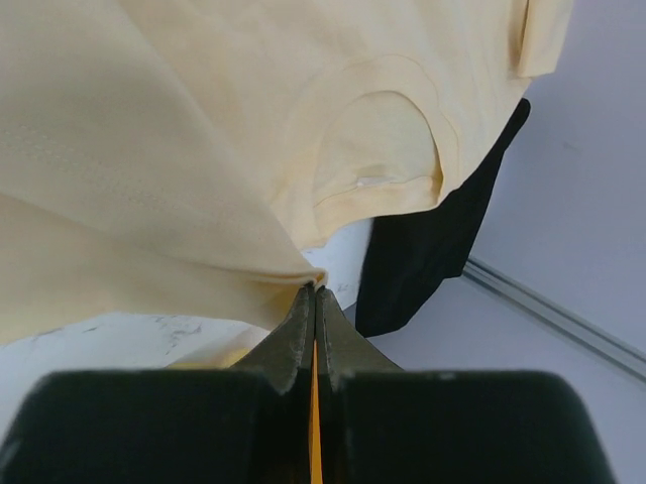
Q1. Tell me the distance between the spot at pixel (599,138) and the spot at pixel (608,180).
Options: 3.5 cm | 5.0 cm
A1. 5.0 cm

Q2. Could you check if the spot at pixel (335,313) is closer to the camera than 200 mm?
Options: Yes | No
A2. Yes

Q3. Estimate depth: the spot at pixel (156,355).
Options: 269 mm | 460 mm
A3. 269 mm

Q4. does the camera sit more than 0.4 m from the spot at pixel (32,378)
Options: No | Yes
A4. No

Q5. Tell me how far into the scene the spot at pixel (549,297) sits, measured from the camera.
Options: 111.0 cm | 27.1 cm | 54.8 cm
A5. 54.8 cm

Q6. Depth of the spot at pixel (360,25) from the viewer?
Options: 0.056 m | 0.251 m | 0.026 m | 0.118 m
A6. 0.251 m

